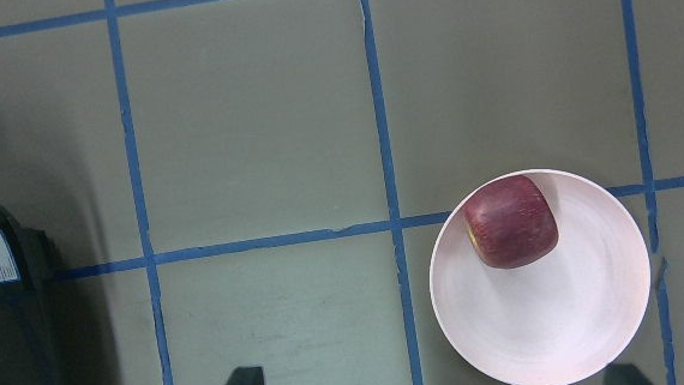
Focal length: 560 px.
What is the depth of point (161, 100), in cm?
52.6
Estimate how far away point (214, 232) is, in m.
0.531
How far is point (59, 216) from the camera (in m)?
0.532
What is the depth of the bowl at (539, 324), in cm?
50.1
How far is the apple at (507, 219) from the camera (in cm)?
45.9
